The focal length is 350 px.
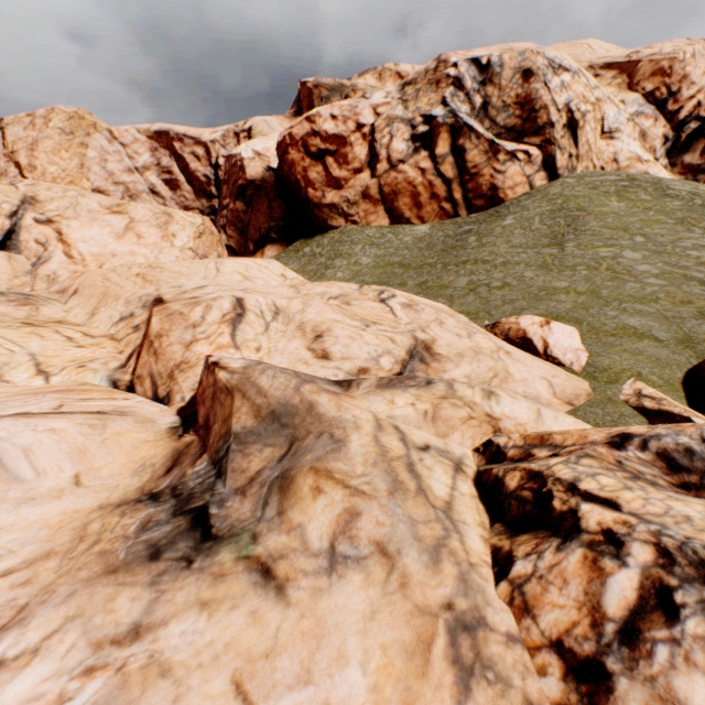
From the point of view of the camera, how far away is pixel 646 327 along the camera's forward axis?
13.0m

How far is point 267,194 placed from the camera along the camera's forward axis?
129 feet

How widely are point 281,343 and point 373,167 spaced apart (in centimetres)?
2806

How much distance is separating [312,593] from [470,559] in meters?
1.92

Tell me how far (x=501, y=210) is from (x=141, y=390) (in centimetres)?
3041

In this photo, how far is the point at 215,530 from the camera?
5.14m

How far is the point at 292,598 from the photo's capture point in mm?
4031

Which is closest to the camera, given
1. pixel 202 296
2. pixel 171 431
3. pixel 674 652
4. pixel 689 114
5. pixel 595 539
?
pixel 674 652

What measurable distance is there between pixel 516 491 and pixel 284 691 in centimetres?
377

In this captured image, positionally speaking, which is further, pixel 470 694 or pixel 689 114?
pixel 689 114

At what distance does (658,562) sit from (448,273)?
2017 cm

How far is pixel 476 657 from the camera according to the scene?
3277mm

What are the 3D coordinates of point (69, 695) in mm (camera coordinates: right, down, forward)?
(-2552, 3099, 3184)

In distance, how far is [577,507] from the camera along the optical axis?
13.9ft

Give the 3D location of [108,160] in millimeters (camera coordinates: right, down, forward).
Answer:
(-36253, -28561, 52375)

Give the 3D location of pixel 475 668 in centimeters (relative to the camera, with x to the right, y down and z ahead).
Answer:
(111, 286, 320)

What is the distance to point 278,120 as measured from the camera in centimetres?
5006

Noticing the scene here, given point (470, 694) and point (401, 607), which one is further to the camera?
point (401, 607)

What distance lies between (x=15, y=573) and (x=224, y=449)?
3.05 metres

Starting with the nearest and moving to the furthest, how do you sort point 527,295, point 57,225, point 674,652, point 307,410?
point 674,652 < point 307,410 < point 527,295 < point 57,225

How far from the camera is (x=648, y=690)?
264cm

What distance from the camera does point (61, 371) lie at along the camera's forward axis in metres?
11.1

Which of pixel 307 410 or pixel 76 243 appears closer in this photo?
pixel 307 410
